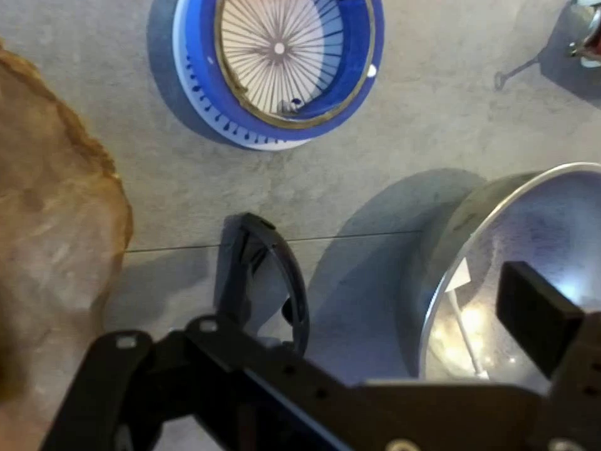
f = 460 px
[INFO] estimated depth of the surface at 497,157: 34.2 cm
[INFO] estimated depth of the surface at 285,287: 28.2 cm
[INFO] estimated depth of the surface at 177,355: 11.1 cm
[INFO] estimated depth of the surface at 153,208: 23.8 cm
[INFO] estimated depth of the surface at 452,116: 31.0 cm
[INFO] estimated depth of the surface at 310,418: 7.9 cm
